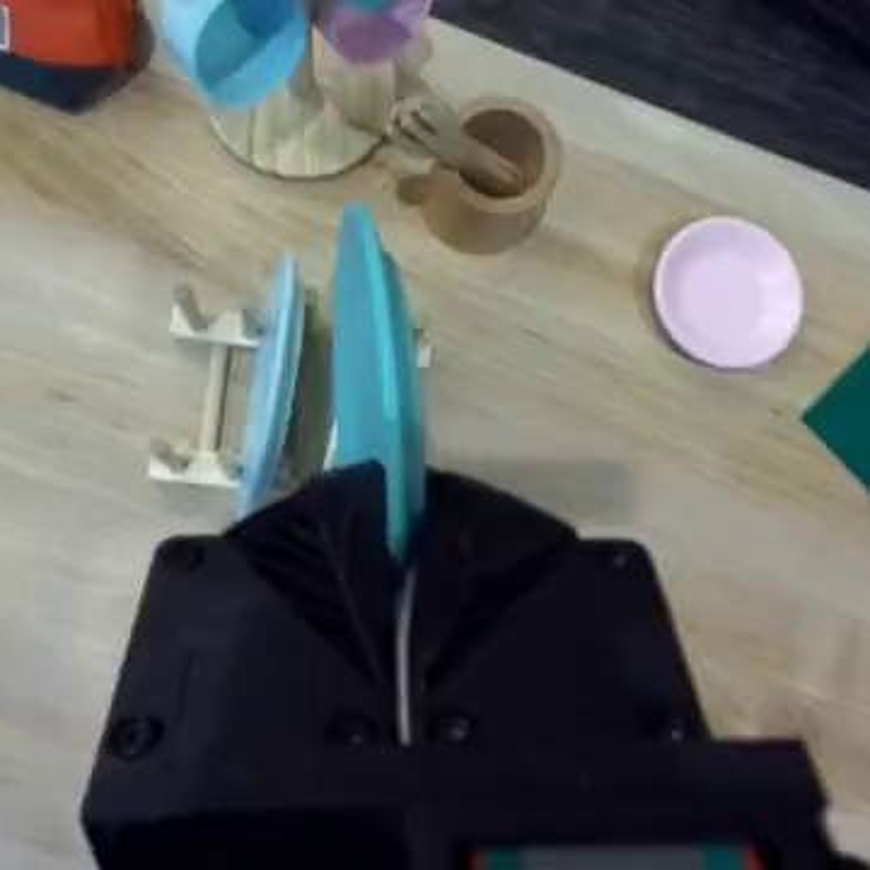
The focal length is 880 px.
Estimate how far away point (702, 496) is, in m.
0.450
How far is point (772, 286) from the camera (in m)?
0.458
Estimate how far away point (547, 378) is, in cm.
45.1
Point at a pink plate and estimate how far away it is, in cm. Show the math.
Position in the image: (728, 279)
Opposite edges: (728, 218), (728, 368)
Apparent size = 368 - 218 = 150 px
Actual size ≈ 7.9 cm
Depth = focal length × actual size / apparent size = 880 × 7.9 / 150 = 46.3 cm
